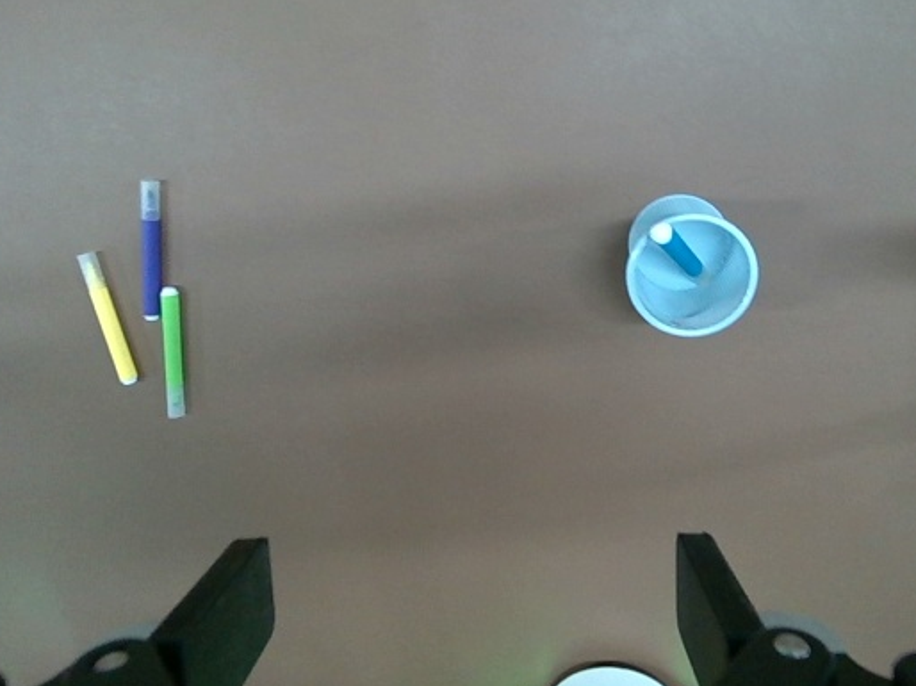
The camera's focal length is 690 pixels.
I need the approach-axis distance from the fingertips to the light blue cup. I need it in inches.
14.8 inches
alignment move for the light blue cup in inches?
Right by 5.7 inches, up by 0.4 inches
